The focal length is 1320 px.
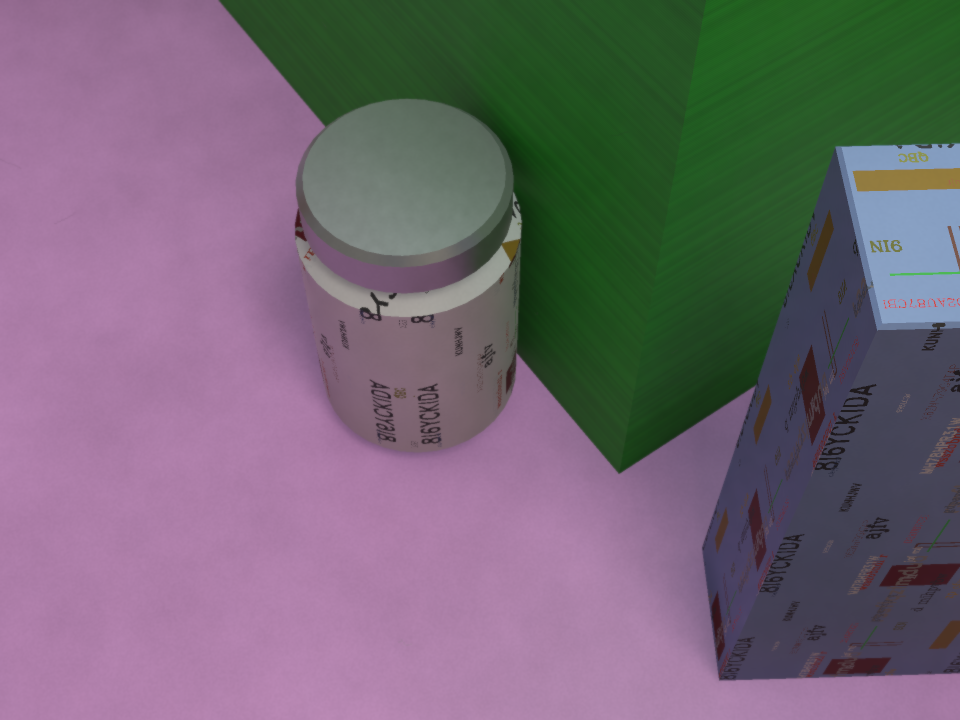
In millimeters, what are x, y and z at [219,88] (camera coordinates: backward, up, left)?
(-485, 99, 95)

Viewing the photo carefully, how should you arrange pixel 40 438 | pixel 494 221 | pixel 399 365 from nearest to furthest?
pixel 494 221
pixel 399 365
pixel 40 438

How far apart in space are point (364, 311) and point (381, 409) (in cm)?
4.9

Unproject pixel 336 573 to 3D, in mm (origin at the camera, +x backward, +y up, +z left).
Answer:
(-383, -62, 41)

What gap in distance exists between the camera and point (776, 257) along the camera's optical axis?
35.0 cm

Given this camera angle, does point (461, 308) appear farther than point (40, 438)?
No

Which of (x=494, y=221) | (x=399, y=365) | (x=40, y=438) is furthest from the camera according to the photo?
(x=40, y=438)

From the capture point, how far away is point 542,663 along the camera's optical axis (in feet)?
1.209

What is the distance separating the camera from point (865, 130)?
325 mm

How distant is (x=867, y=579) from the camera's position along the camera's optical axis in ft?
1.007

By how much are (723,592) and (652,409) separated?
5.5cm

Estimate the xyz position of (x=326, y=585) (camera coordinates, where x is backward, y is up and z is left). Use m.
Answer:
(-0.381, -0.065, 0.044)

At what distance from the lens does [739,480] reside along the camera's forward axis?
0.330 metres

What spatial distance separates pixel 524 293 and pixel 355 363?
0.059m

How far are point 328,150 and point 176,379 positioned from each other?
0.375ft

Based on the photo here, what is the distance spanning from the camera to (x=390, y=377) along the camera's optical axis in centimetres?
36.2

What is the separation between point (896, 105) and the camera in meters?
0.326

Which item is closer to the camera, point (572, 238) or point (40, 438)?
point (572, 238)

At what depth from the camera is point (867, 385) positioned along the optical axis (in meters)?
0.232

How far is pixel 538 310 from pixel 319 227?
0.086m

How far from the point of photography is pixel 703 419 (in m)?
0.410

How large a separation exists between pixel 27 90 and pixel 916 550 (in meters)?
0.354

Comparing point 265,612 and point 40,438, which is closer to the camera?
point 265,612
